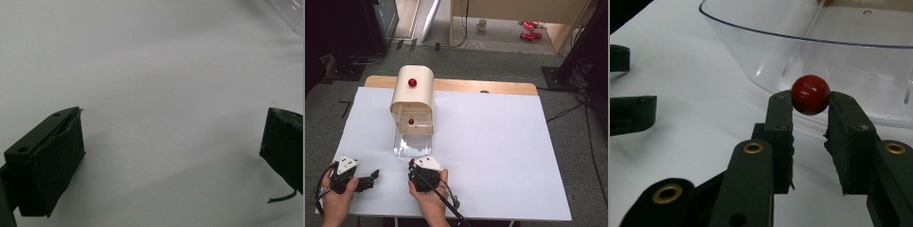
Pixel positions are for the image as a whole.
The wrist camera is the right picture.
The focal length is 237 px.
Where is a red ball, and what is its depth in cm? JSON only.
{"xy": [810, 95], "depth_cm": 10.0}
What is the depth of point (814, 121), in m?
0.148
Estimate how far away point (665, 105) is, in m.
0.190
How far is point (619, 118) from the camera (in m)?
0.144
